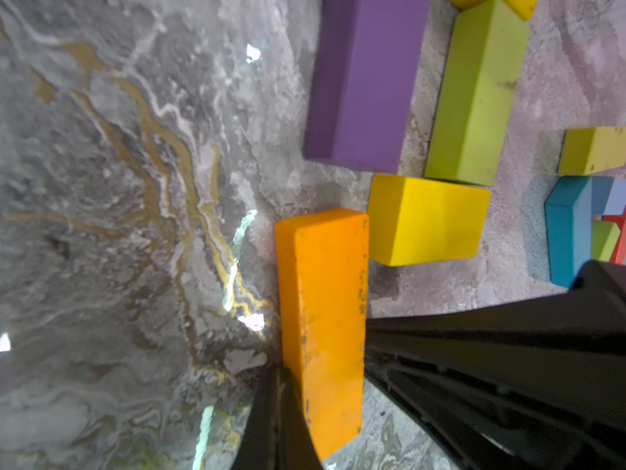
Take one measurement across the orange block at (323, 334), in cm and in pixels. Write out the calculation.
Physical span ≈ 3.0 cm
Opposite edges: (282, 337), (365, 332)
Span in the image = √((365 - 282)² + (337 - 332)²) = 83 px
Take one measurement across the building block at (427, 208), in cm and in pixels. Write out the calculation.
Physical span ≈ 3.0 cm
Opposite edges: (421, 263), (431, 179)
Span in the image = √((431 - 421)² + (263 - 179)²) = 85 px
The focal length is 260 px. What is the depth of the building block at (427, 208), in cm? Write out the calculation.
Distance from the camera = focal length · physical span / span in the image = 260 · 3.0 / 85 = 9.2 cm
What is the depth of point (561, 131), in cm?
17.6
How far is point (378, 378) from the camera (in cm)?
10.5
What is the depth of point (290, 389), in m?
0.08
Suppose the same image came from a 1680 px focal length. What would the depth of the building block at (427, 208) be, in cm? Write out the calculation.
Distance from the camera = focal length · physical span / span in the image = 1680 · 3.0 / 85 = 59.3 cm
